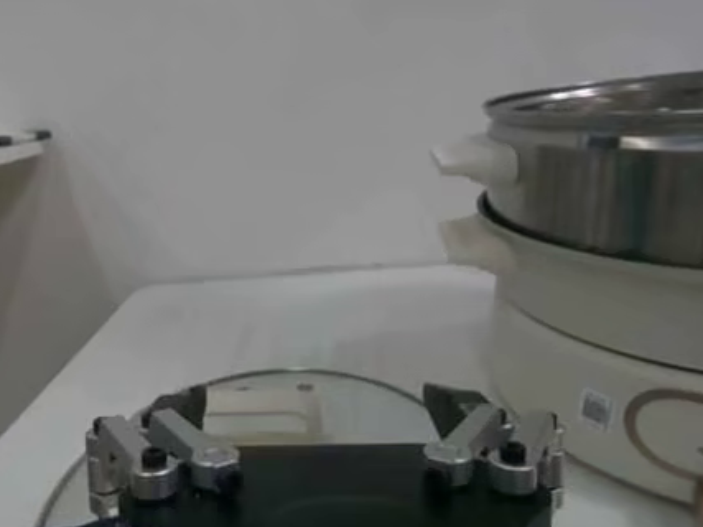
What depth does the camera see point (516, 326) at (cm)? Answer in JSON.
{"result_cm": 37.8}

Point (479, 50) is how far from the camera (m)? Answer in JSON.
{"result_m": 0.649}

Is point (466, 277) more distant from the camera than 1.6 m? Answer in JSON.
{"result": false}

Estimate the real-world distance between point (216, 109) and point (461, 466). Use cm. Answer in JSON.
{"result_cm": 59.1}

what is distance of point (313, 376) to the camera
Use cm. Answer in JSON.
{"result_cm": 46.7}

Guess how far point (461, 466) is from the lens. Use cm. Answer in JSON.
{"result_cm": 16.2}

